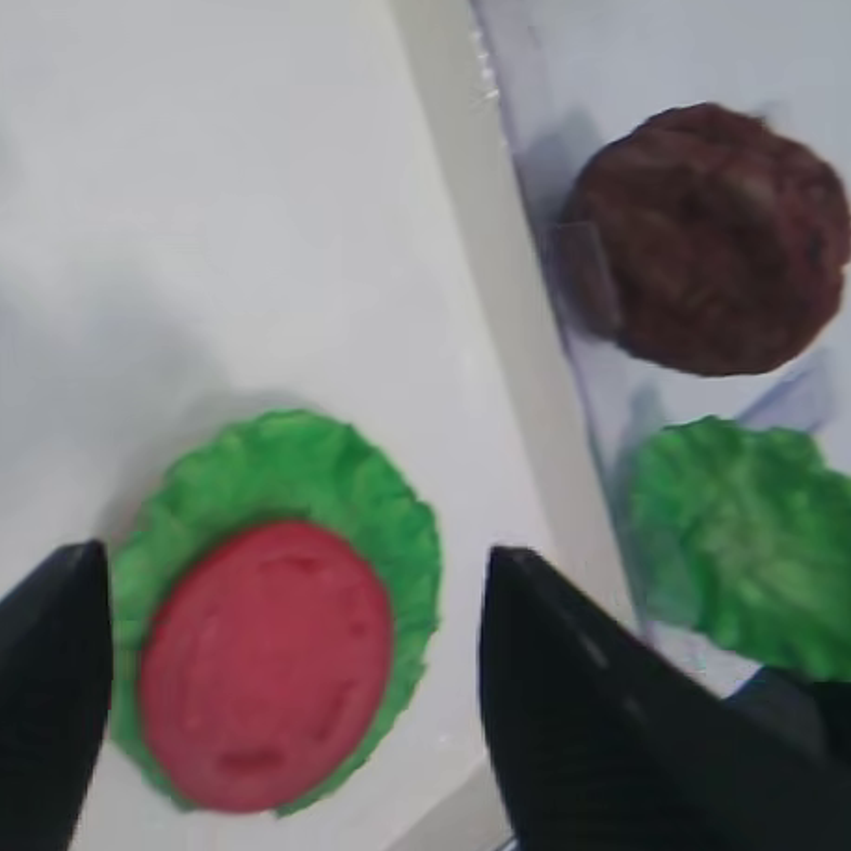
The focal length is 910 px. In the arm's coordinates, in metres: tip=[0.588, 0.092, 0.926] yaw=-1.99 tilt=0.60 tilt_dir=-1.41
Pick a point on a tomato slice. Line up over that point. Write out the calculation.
Tomato slice: pixel (268, 664)
Spot straight below the gripper: (27, 450)
Offset right in the image ≈ 0.060 m
Offset up in the image ≈ -0.061 m
Image right, in the arm's axes = (cos(yaw), sin(yaw)) = (cos(-1.99), sin(-1.99)) = (-0.407, -0.913)
Image up, in the arm's axes = (-sin(yaw), cos(yaw)) = (0.913, -0.407)
Move = offset right · image right + offset up · image up = 0.060 · (-0.407, -0.913) + (-0.061) · (0.913, -0.407) = (-0.080, -0.030) m
Goal = tip + move = (0.588, 0.092) + (-0.080, -0.030) = (0.508, 0.062) m
Distance to move = √((-0.080)² + (-0.030)²) = 0.085 m
Lined up to begin with (within 0.02 m)? 0.085 ≥ 0.02, so no
